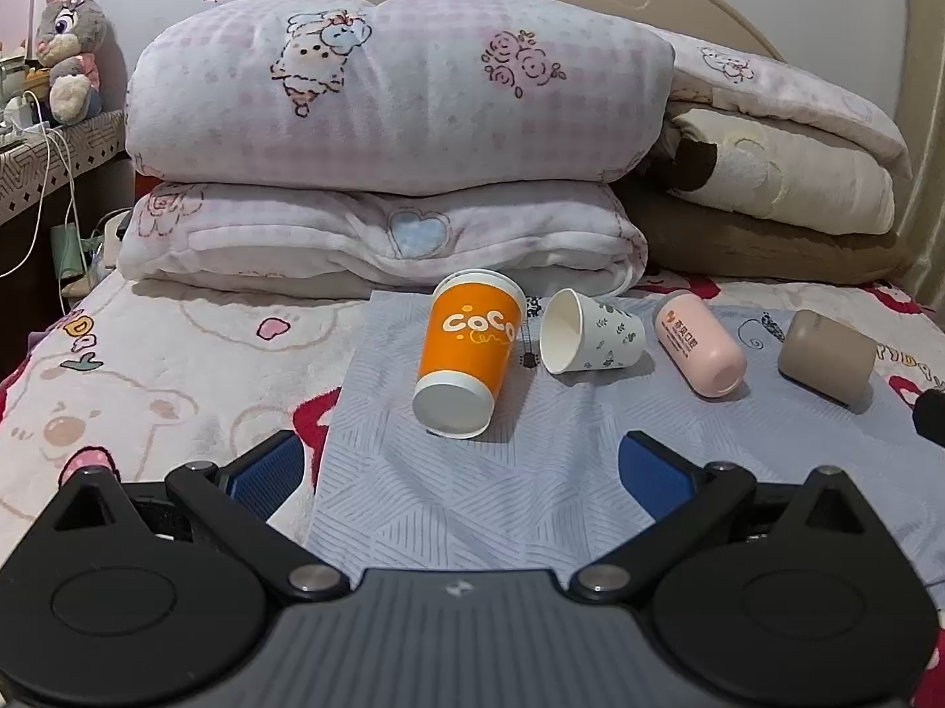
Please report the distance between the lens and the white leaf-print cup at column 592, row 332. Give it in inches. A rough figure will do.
It's roughly 16 in from the lens.
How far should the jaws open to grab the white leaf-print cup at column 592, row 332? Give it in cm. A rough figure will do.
Approximately 6 cm.
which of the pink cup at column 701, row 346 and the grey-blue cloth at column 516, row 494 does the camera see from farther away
Probably the pink cup.
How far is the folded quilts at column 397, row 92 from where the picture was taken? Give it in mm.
Depth: 447 mm.
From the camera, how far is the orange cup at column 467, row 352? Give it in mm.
That's 364 mm.
